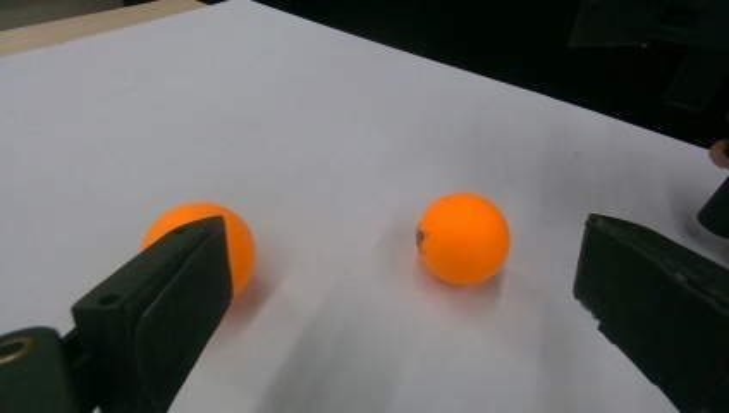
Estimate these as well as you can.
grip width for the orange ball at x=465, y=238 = 38 mm.
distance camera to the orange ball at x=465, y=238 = 148 mm.
